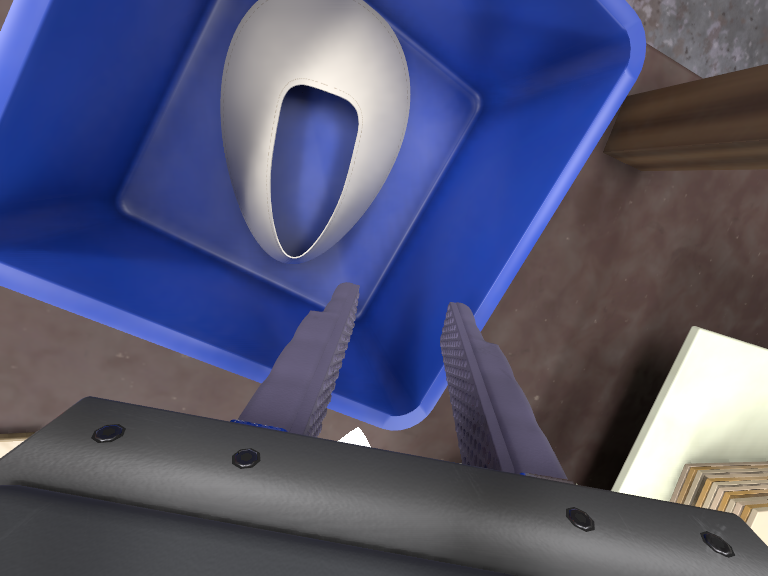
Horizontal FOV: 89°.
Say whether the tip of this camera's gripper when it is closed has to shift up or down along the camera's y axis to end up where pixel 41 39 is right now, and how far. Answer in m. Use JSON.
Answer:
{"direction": "up", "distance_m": 0.127}

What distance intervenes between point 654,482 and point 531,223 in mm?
429

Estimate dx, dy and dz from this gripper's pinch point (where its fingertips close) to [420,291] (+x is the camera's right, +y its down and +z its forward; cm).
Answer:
(2.5, -1.1, 15.4)

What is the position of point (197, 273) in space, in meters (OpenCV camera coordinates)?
(-0.158, -0.012, 0.334)

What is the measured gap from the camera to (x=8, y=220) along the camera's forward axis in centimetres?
22.1

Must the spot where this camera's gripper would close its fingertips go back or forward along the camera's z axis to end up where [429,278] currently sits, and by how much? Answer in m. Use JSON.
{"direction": "forward", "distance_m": 0.150}

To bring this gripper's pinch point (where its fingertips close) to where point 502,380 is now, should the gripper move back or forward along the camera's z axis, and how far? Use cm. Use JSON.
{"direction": "back", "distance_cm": 7.5}

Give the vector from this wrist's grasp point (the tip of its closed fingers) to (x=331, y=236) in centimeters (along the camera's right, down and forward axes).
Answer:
(-6.1, -6.5, 18.2)

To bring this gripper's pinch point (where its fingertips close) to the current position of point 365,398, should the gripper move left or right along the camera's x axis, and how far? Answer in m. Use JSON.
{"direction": "left", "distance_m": 0.022}

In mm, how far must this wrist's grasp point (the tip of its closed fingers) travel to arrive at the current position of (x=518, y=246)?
111

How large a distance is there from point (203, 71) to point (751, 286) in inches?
32.22

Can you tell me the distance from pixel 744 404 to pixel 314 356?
0.61m

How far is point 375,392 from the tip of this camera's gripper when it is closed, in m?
0.12

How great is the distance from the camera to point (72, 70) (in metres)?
0.21

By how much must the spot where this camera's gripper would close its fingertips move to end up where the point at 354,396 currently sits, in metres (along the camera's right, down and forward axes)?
(-0.029, 0.062, 0.065)

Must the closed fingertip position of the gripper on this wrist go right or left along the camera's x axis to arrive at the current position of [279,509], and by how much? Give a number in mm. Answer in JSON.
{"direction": "left", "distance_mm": 25}

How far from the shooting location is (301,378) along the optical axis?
112 mm

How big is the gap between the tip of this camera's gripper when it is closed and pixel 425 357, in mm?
105

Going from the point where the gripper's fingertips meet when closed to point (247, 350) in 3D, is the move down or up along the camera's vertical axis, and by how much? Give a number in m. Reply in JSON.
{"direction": "down", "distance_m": 0.026}

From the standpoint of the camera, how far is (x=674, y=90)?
16.49 inches
